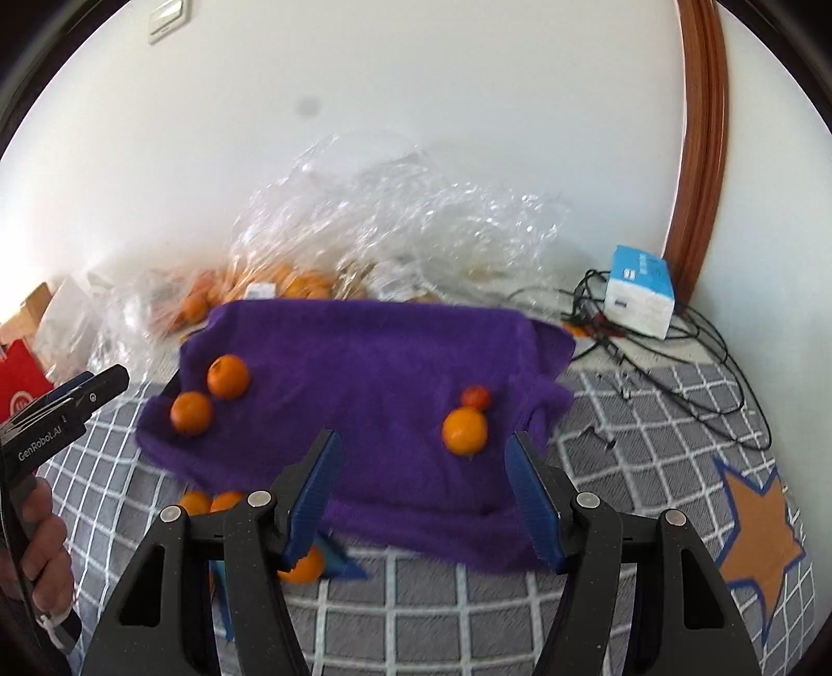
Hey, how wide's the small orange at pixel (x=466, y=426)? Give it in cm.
I'd say 3.1 centimeters.
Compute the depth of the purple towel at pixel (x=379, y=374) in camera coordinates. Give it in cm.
I'd estimate 28.4 centimeters.
